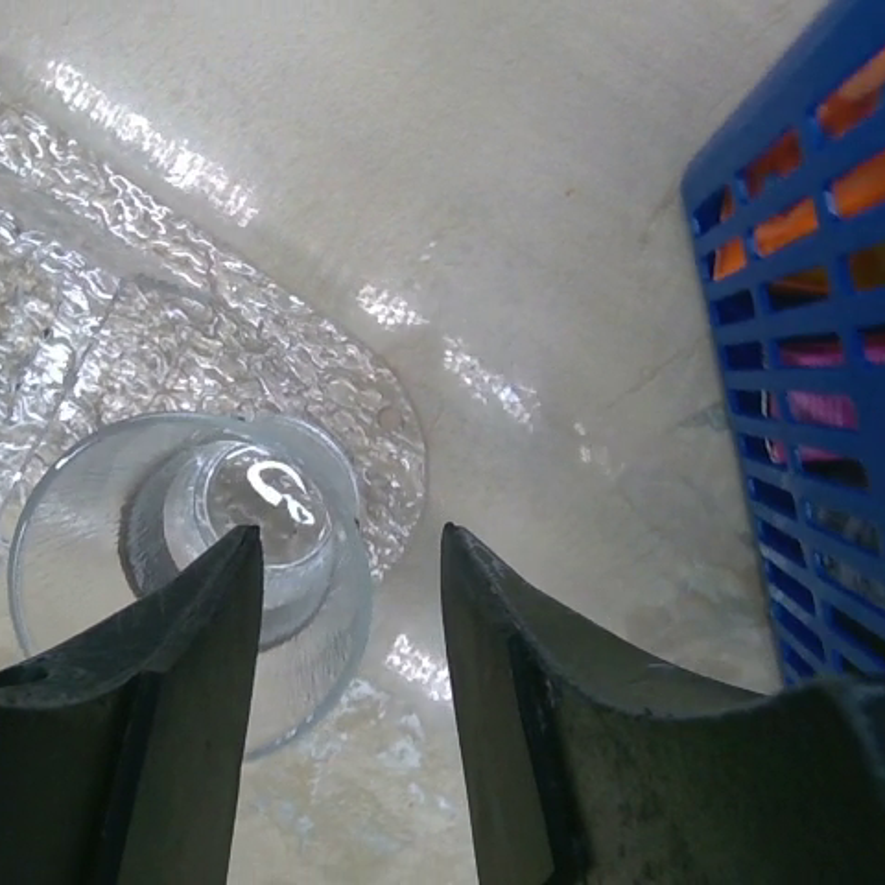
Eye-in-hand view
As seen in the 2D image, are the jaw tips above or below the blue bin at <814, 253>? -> Below
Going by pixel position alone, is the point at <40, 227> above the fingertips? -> Yes
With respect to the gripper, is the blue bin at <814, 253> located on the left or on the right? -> Right
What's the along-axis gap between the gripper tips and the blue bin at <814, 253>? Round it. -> 6 cm
